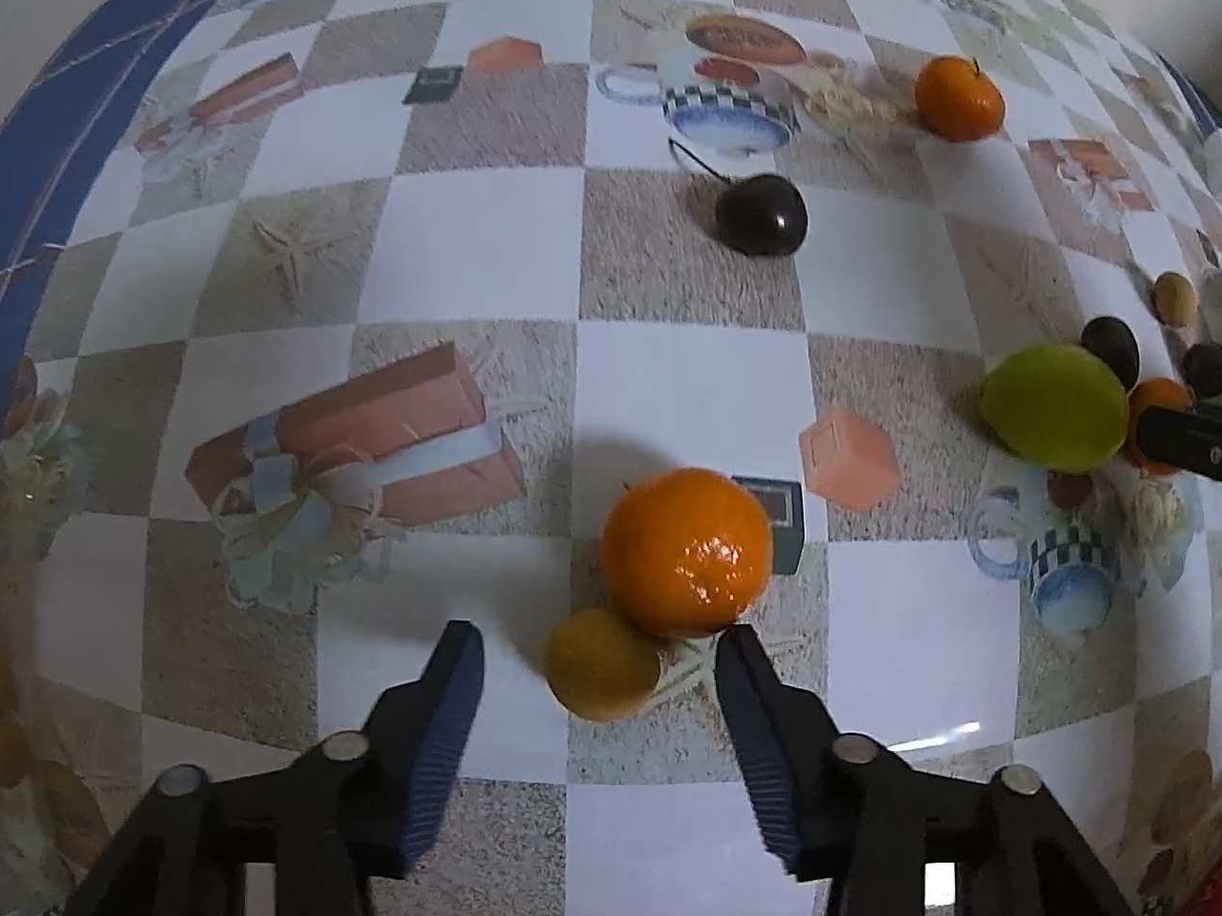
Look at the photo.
Measured across, the yellowish fruit at x=601, y=660 comes to 26 millimeters.
In reality, the orange at x=686, y=548 is 37 millimeters wide.
